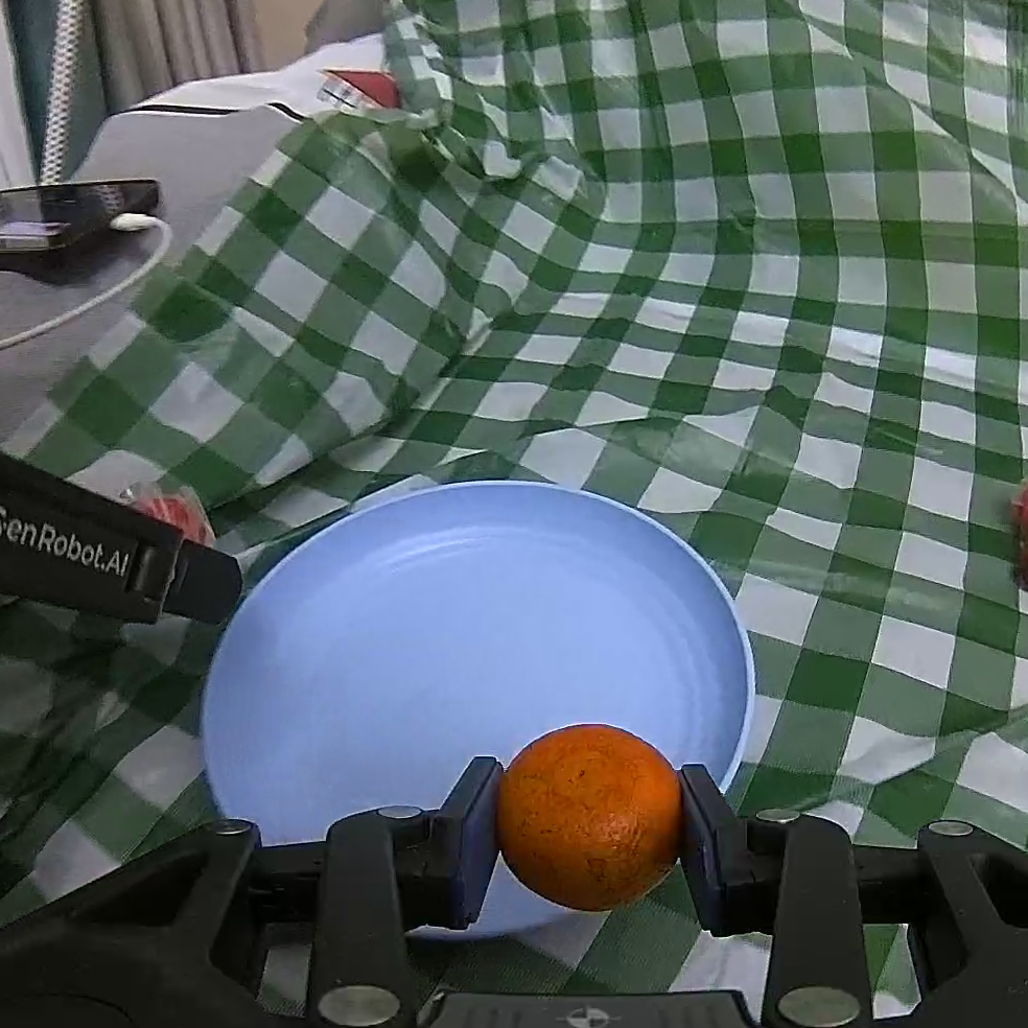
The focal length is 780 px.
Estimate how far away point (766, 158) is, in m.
0.460
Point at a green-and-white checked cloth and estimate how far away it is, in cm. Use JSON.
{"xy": [792, 229], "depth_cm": 48.0}
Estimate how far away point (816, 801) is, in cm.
25.4
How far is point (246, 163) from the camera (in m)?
0.362
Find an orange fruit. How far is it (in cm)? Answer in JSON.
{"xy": [588, 803], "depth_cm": 12.5}
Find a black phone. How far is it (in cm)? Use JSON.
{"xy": [37, 229], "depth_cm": 27.4}
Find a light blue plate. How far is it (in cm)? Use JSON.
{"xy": [449, 625], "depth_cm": 31.4}
